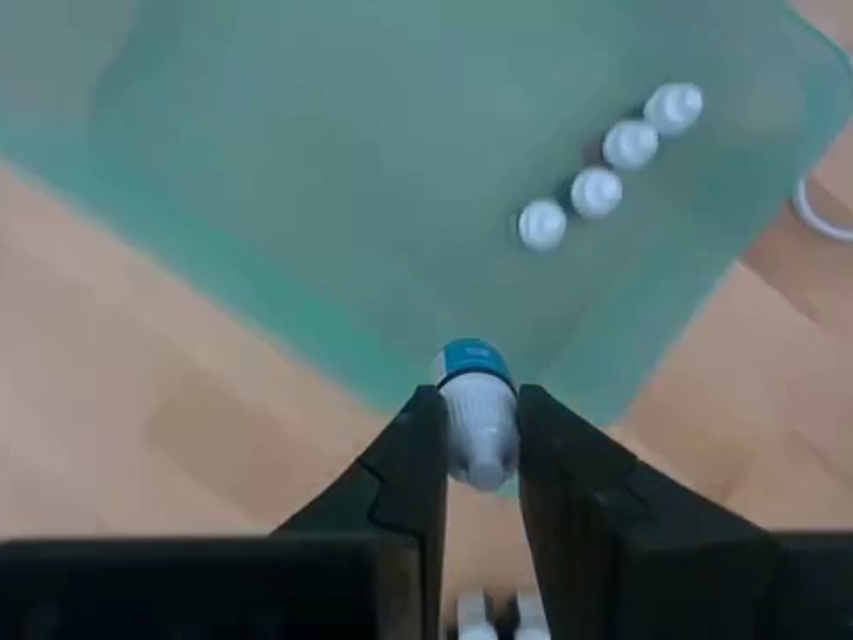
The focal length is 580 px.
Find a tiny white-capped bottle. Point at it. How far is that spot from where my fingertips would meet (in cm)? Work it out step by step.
Where the fingertips would meet: pixel (493, 420), depth ≈ 10.9 cm
Tiny white-capped bottle: pixel (676, 104), depth ≈ 20.8 cm
Forward = object depth − fingertip depth = 20.8 − 10.9 = 9.9 cm
Right of the fingertips ≈ 7.6 cm
Down from the fingertips ≈ -9.8 cm
Straight-line distance = √(forward² + right² + down²) = √(9.9² + 7.6² + (-9.8)²) = 15.9 cm
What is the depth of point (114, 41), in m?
0.241
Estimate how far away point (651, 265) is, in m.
0.257
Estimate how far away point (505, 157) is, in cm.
24.9
